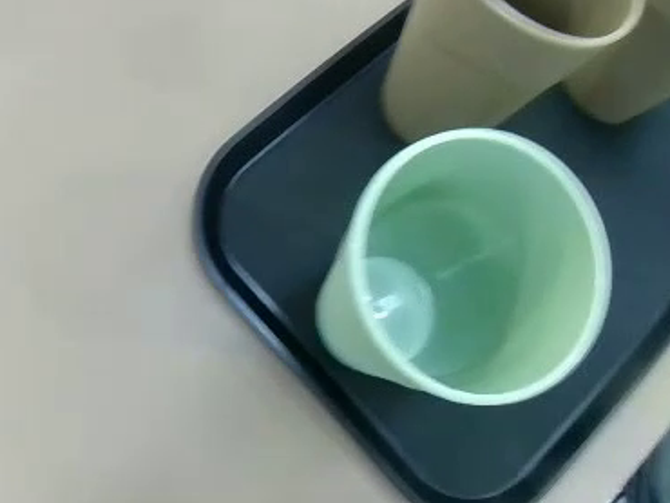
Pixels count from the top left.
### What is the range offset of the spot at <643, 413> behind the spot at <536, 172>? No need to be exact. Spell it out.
Fifteen centimetres.

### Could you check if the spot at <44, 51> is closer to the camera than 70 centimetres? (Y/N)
Y.

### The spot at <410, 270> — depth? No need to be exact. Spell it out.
Thirty-six centimetres.

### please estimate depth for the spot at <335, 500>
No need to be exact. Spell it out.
Thirty-four centimetres.

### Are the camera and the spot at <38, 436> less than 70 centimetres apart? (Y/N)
Y.

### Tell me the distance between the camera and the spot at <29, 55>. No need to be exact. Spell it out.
Thirty-four centimetres.

